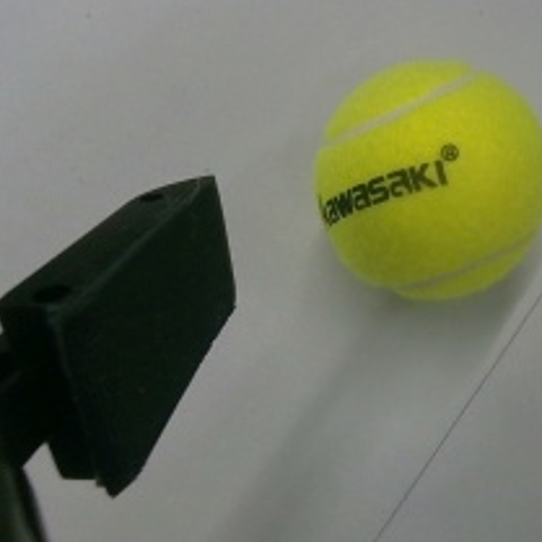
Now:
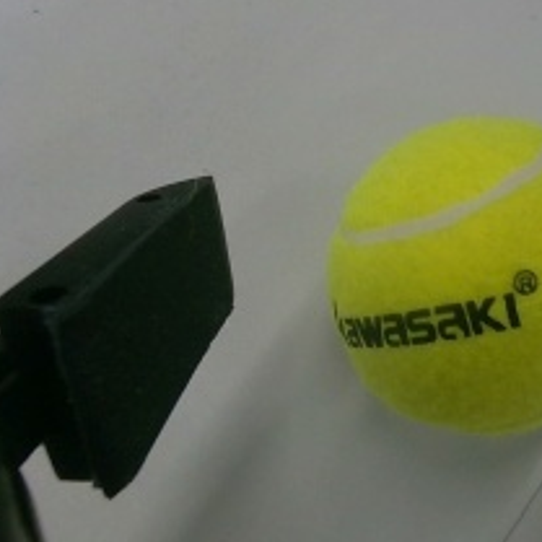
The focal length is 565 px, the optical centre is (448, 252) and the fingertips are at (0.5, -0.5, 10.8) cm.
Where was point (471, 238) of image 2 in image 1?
[411, 124]
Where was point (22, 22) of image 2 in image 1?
[76, 24]
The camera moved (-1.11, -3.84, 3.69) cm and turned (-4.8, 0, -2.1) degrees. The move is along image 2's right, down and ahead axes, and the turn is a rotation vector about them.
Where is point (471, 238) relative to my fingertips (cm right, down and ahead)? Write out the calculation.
Same point in image 1: (411, 124)
Lens distortion: small
Without the rotation = (411, 124) rotated by (4.8, 0, 2.1) degrees = (416, 72)
Shift in y = 72 - 238 = -166 px
Pixels from centre = 72 - 252 = -180 px
Depth = (focal length · move down - pixels from centre · move ahead) / shift = (565 · (-3.84) - (-180) · 3.69) / (-166) = (-2169.6 - (-664.2)) / (-166) = -1505.4 / (-166) = 9.1 cm
Right of the camera = (x - centre x) · depth / focal length = (471 - 448) · 9.1 / 565 = 0.4 cm
Down from the camera = (y - centre y) · depth / focal length = (238 - 252) · 9.1 / 565 = -0.2 cm
Offset = (right, down, depth) - fingertips = (0.4, -0.2, 9.1) - (0.5, -0.5, 10.8) = (-0.1, 0.3, -1.7) cm
Between the fingers? yes
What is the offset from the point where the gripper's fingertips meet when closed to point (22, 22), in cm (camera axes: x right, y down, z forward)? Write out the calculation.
Same point in image 1: (76, 24)
Lens distortion: small
Without the rotation = (76, 24) rotated by (4.8, 0, 2.1) degrees = (71, -47)
Shift in y = -47 - 22 = -69 px
Pixels from centre = -47 - 252 = -299 px
Depth = (focal length · move down - pixels from centre · move ahead) / shift = (565 · (-3.84) - (-299) · 3.69) / (-69) = (-2169.6 - (-1103.31)) / (-69) = -1066.29 / (-69) = 15.5 cm
Right of the camera ≈ -11.9 cm
Down from the camera ≈ -6.4 cm
Offset = (right, down, depth) - fingertips = (-11.9, -6.4, 15.5) - (0.5, -0.5, 10.8) = (-12.4, -5.9, 4.7) cm
Between the fingers? no
